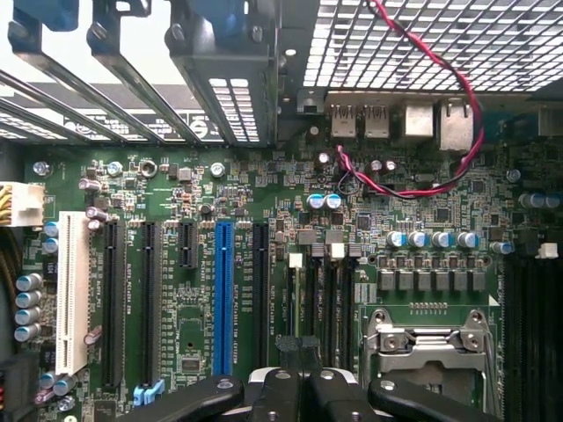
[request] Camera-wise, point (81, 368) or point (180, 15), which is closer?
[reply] point (180, 15)
